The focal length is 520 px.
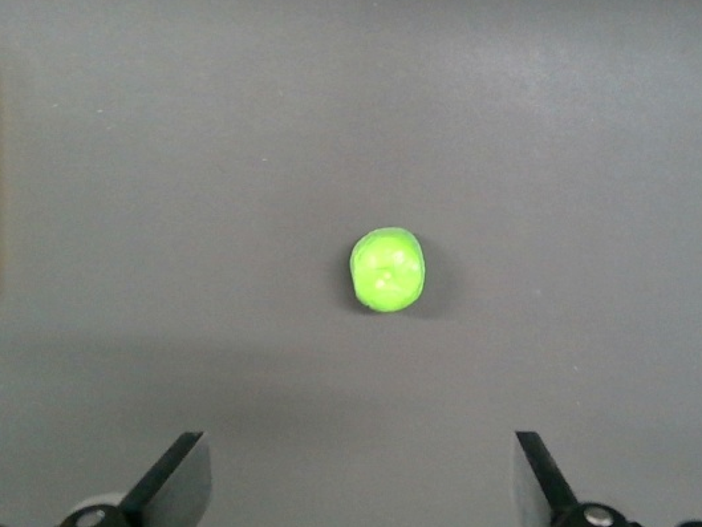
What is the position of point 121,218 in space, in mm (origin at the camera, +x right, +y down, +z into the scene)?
(-224, -44, 517)

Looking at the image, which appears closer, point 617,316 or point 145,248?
point 617,316

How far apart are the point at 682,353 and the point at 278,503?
441 mm

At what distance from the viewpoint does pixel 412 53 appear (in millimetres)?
472

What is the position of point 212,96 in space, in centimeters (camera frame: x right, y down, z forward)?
(-12.9, -15.8, 49.3)

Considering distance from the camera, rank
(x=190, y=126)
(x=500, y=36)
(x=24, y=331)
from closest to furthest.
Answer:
(x=500, y=36) → (x=190, y=126) → (x=24, y=331)

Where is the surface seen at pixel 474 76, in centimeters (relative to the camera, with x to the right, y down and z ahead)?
(11.5, -17.4, 47.0)

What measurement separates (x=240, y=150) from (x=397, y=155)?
149 mm

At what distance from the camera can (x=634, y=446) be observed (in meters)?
0.502

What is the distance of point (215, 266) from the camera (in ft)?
1.688

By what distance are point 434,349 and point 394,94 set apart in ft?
0.815

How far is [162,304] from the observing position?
20.65 inches

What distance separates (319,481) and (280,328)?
16.7 cm

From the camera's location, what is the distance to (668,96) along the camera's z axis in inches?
17.99

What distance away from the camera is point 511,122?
473 millimetres

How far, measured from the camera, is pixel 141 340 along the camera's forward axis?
0.531m

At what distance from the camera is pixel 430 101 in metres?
0.477

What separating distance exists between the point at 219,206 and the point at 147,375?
19.0 cm

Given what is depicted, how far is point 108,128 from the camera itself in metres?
0.506

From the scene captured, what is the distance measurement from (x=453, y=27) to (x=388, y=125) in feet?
0.349

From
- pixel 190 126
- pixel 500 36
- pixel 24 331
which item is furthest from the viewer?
pixel 24 331

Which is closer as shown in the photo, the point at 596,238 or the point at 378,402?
the point at 596,238
